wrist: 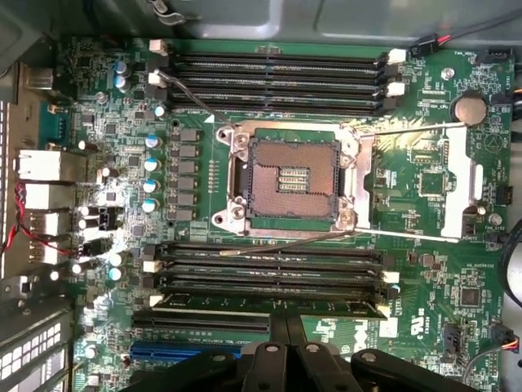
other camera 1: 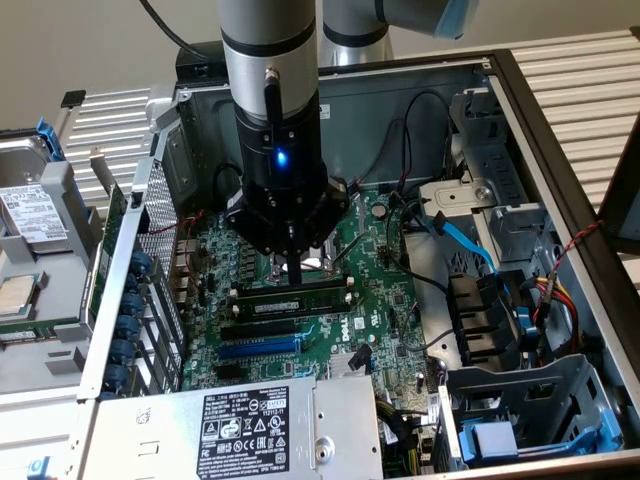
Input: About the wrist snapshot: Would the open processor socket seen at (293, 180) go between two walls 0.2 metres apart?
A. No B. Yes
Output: B
